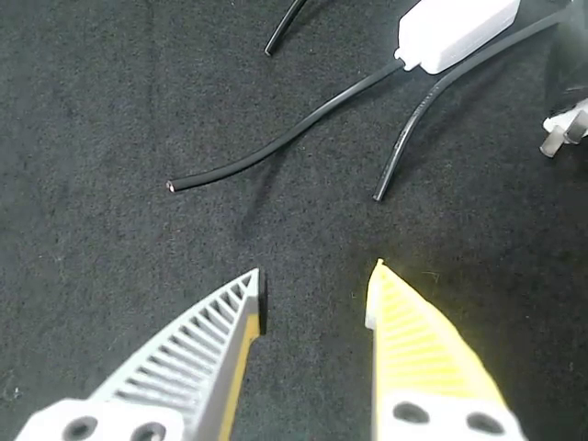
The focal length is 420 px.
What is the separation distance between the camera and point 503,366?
150 millimetres

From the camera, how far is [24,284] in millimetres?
205

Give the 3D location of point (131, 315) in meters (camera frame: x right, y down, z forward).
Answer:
(-0.068, 0.044, 0.187)

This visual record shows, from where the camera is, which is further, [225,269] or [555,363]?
[225,269]

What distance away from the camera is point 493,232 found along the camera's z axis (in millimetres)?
166

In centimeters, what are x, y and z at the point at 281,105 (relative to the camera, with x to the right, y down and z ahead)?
(-0.1, -5.6, 20.9)

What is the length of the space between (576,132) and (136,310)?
192 mm

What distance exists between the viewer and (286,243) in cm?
18.3

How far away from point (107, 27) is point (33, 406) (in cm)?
21.2

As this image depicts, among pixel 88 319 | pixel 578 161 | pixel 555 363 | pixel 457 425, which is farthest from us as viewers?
pixel 88 319

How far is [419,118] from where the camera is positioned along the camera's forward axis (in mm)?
189

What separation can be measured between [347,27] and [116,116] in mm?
133

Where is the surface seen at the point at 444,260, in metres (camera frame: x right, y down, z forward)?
(0.064, 0.017, 0.166)

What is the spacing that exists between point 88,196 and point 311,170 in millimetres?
116

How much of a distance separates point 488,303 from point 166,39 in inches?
8.45

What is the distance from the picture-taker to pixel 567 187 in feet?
0.544

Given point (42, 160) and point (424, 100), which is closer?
point (424, 100)

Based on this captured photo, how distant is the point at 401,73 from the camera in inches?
7.89

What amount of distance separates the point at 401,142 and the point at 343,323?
8.3 cm

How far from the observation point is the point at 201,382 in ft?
0.279

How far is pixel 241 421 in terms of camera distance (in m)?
0.162

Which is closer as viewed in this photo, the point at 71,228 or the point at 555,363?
the point at 555,363

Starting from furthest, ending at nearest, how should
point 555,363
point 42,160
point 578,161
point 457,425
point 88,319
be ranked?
point 42,160 > point 88,319 > point 578,161 > point 555,363 > point 457,425
